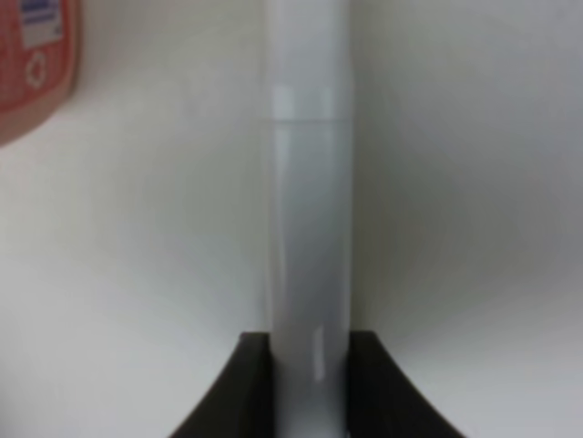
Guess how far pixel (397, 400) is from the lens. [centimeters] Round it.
9 cm
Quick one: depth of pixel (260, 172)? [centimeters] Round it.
12 cm
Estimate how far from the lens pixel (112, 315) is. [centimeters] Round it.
14 cm
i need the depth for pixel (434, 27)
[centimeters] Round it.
11 cm
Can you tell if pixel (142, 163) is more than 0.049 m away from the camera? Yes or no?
Yes
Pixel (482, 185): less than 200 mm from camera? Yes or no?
Yes
